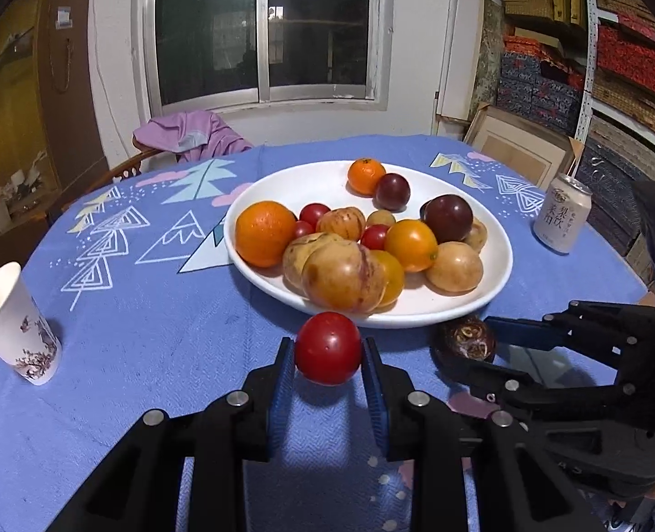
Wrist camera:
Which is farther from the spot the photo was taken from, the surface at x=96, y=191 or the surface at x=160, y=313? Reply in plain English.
I'd go with the surface at x=96, y=191.

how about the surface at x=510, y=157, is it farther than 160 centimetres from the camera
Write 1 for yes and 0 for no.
0

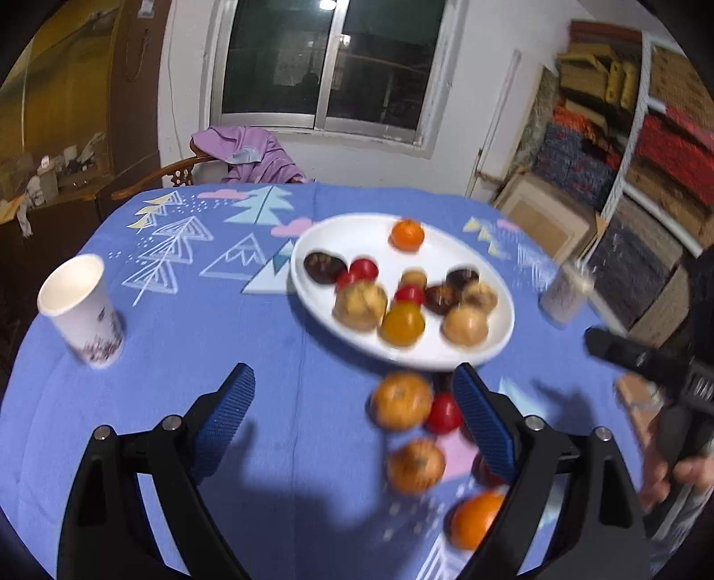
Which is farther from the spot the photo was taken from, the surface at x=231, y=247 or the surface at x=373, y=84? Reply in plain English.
I'd go with the surface at x=373, y=84.

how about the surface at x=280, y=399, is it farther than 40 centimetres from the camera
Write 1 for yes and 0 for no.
0

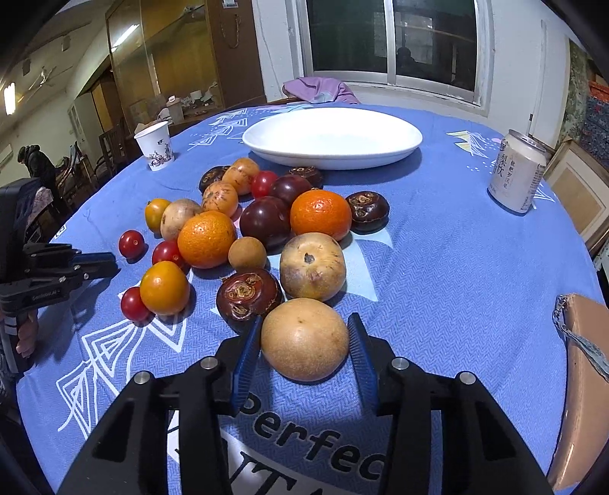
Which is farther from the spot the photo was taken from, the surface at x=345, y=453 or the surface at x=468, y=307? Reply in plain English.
I'd go with the surface at x=468, y=307.

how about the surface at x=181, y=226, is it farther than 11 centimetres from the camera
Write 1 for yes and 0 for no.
1

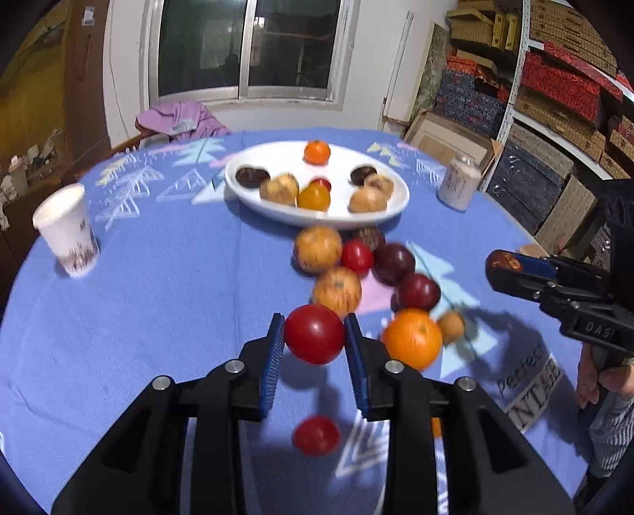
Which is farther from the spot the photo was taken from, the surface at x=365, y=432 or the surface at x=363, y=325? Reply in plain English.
I'd go with the surface at x=363, y=325.

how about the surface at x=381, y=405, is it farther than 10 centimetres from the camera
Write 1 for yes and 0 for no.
0

